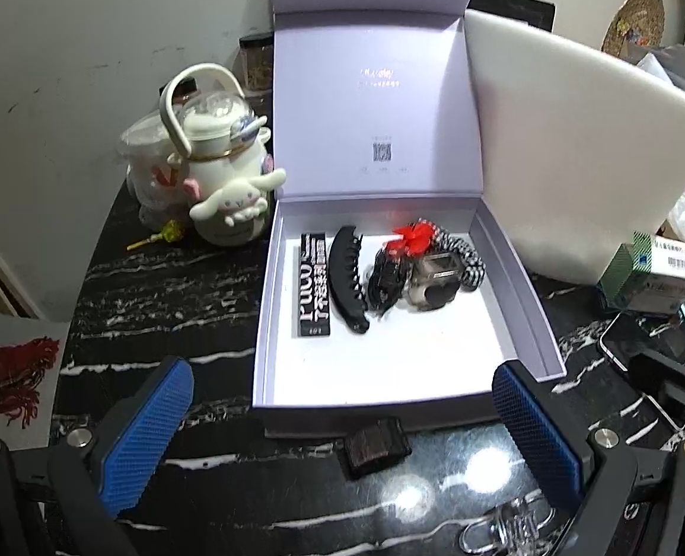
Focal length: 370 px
Q1. Compute the norm of the vector from the white cartoon kettle at (x=220, y=174) to the phone at (x=632, y=340). (Unit: m)
A1. Approximately 0.451 m.

Q2. what is distance of the black labelled bar at (x=313, y=290) to the camera
(Unit: m)
A2. Maybe 0.328 m.

Q3. Farther one, the red bow at (x=413, y=236) or the dark brown clip at (x=377, y=447)?
A3. The red bow is further.

Q4. What is the depth value of the white cartoon kettle at (x=220, y=174)? (Unit: m)
A4. I'd estimate 0.318 m.

Q5. The open lilac gift box at (x=389, y=382): more than 0.2 m from the lens or not? (Y/N)
A5. Y

Q6. For this image, determine the depth of the spot at (x=40, y=181). (Unit: m)
A6. Maybe 0.499 m.

Q7. What's the z-distance of the phone at (x=632, y=340) from the camera? (Unit: m)
A7. It's roughly 0.289 m from the lens.

Q8. Determine whether the spot at (x=627, y=382) or the spot at (x=115, y=63) is closer to the camera.
A8. Closer: the spot at (x=627, y=382)

